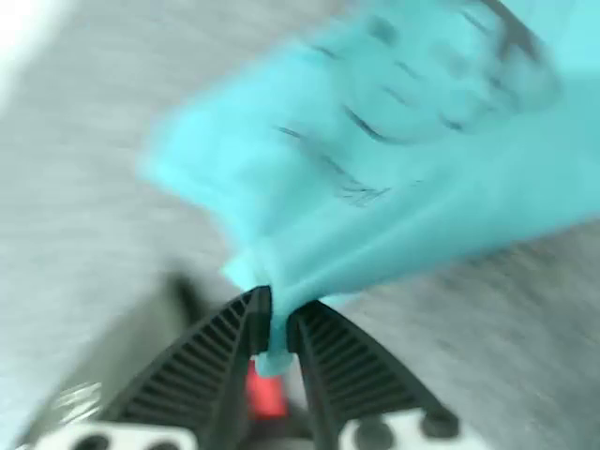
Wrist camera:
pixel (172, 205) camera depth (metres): 0.302
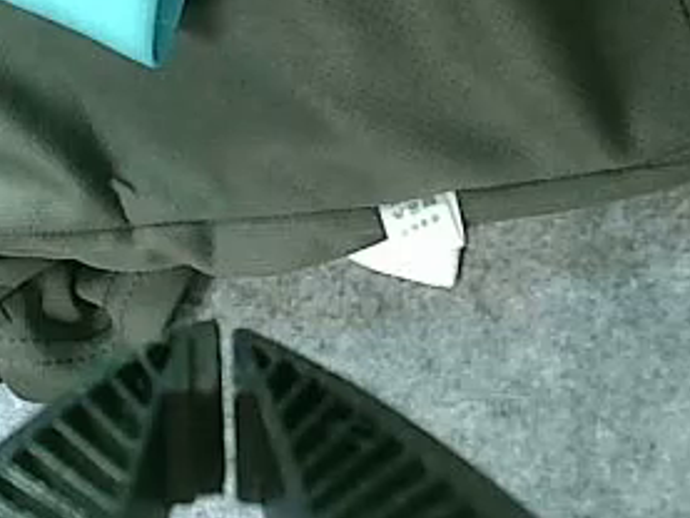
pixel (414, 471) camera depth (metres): 0.109
